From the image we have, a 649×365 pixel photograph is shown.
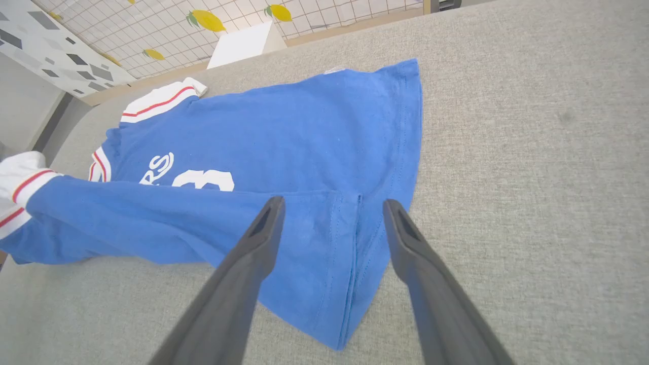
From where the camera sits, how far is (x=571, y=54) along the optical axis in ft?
0.643

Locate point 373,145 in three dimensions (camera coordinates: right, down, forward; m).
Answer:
(0.042, -0.031, 0.215)

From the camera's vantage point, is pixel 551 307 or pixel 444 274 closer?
pixel 444 274

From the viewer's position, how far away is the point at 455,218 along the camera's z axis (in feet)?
0.568

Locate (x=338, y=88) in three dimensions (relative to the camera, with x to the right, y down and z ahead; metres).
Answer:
(0.014, -0.093, 0.251)

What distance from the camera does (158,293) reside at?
0.240 m

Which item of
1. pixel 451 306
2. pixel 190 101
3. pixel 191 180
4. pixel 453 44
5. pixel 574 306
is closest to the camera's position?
pixel 451 306

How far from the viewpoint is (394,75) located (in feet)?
0.787

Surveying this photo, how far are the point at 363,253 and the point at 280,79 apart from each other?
0.785 feet

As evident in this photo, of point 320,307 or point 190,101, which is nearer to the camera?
point 320,307

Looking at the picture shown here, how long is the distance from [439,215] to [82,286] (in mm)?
404

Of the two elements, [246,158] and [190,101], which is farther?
[190,101]

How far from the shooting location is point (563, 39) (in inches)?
8.07

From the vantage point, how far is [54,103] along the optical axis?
4.992 feet

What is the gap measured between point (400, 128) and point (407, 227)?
0.144 m

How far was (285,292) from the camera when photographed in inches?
7.30

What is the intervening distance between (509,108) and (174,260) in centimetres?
30.9

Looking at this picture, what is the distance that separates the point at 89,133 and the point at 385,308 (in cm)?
59.5

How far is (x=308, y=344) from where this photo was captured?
17.7cm

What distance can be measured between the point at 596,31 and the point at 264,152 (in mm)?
316

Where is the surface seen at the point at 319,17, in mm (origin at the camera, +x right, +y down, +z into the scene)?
(-17, -513, 775)

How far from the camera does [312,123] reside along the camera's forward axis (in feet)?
0.831

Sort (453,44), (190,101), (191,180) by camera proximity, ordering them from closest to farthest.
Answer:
(453,44), (191,180), (190,101)
